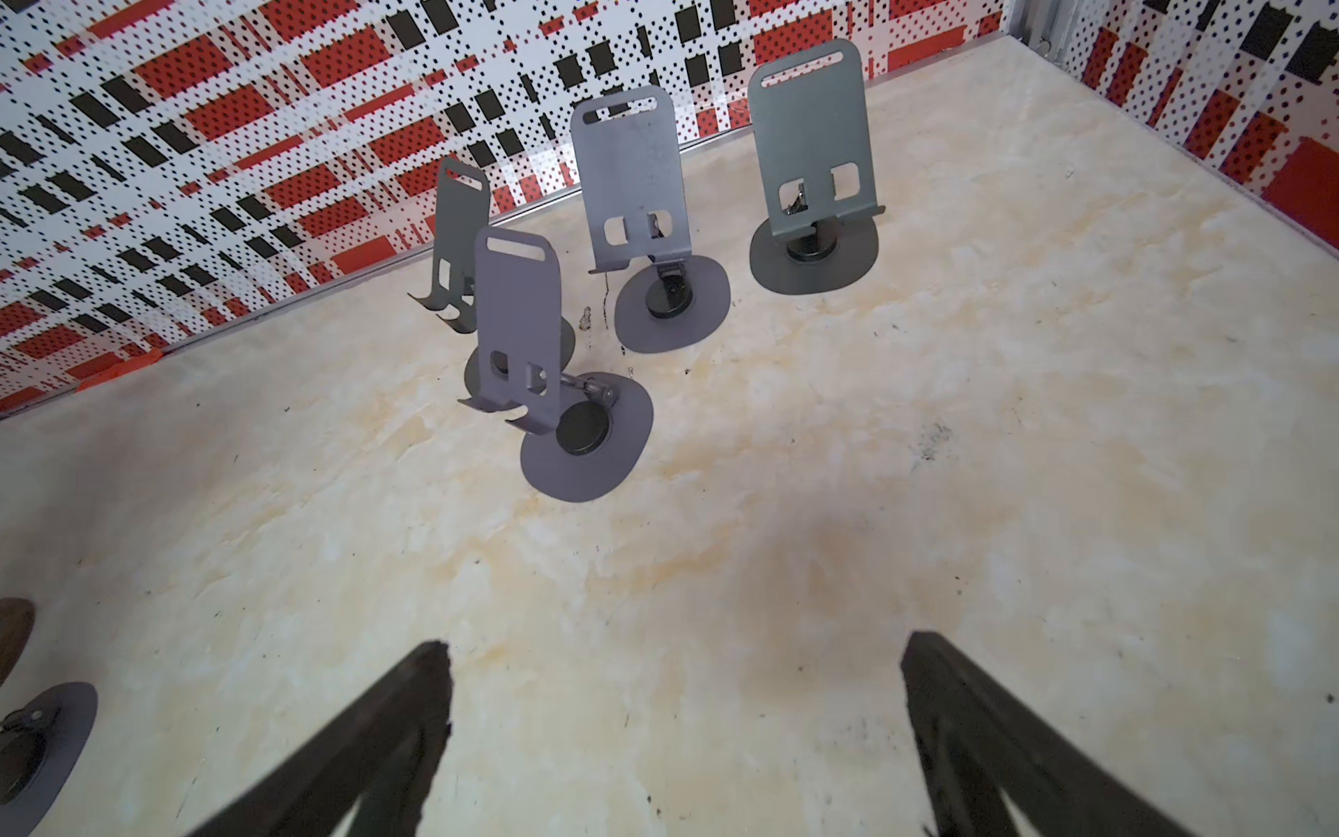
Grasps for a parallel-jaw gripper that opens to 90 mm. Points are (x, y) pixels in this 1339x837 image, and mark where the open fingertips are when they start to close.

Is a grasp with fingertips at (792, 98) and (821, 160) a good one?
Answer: Yes

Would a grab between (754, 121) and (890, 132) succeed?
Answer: No

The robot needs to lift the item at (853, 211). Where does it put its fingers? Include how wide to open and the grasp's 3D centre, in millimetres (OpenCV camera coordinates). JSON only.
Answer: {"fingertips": [[727, 153], [889, 97]], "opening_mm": 89, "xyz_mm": [70, -146, 257]}

